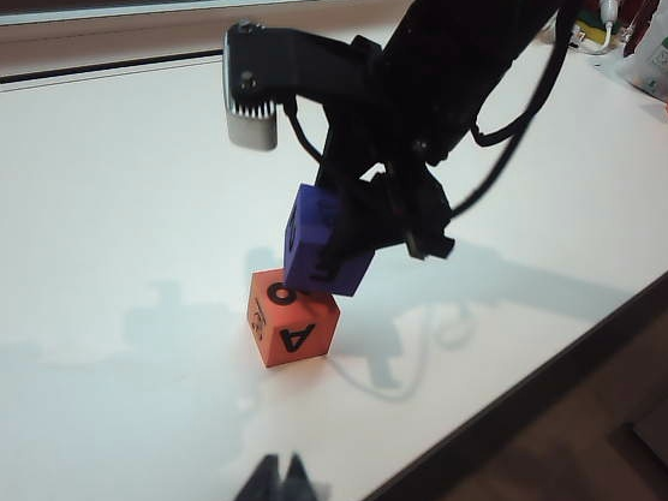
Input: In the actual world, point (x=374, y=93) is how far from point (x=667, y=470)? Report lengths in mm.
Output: 1349
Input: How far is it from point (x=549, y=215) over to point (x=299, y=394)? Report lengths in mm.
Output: 386
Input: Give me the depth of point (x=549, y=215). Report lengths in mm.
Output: 625
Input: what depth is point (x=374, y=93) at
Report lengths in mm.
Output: 282
